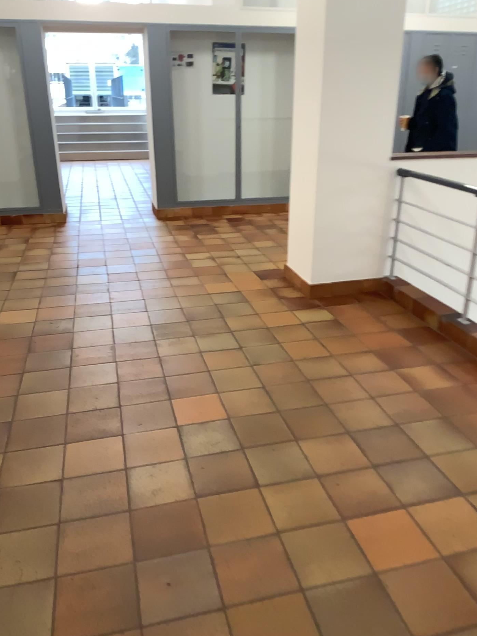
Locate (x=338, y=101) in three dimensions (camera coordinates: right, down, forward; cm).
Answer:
(68, -147, 367)

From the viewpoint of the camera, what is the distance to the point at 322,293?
4168 millimetres

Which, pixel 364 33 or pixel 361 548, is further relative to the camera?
pixel 364 33

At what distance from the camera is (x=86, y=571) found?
1.81m

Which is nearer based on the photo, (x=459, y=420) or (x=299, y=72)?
(x=459, y=420)

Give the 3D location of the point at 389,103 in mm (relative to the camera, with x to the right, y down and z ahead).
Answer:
(1054, -1495, 3768)

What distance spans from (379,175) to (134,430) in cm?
259

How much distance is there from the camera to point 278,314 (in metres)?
3.85

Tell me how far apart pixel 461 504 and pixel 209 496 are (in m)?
0.97

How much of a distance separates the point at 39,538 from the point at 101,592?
0.35 m

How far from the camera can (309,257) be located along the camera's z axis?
4.13 metres

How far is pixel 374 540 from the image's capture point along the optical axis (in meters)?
1.93

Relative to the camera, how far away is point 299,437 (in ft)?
8.22

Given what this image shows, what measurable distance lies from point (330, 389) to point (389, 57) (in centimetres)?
232

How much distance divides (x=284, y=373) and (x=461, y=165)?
2276 millimetres

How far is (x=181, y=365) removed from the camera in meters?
3.15

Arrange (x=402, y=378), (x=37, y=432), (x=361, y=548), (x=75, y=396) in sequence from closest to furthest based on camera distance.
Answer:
(x=361, y=548), (x=37, y=432), (x=75, y=396), (x=402, y=378)

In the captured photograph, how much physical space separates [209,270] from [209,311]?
35.5 inches

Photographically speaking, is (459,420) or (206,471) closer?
(206,471)

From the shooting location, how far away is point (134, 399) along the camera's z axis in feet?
9.22

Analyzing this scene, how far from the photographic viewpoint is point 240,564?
184cm

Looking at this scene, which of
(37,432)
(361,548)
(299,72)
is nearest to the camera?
(361,548)

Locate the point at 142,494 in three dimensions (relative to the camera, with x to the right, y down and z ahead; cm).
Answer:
(-38, 69, 216)
